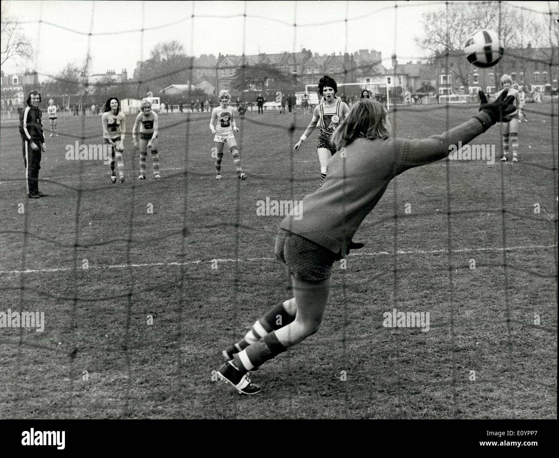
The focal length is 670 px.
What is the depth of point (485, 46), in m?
5.152
